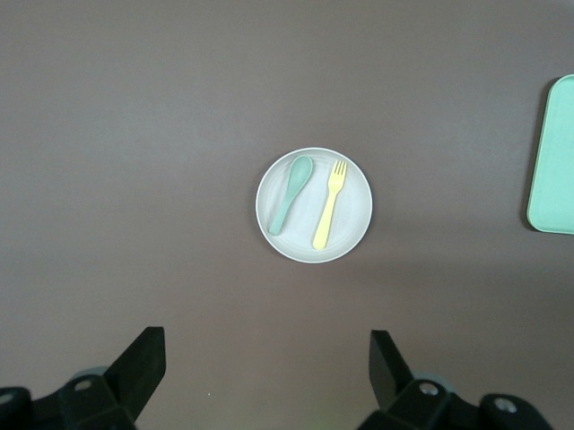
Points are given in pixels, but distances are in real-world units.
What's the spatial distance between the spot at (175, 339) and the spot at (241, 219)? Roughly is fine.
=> 11 in
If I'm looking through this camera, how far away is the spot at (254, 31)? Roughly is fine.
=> 23 in
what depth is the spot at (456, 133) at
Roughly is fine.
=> 24 in
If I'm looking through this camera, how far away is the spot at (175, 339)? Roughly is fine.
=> 26 in
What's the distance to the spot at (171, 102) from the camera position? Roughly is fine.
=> 24 in
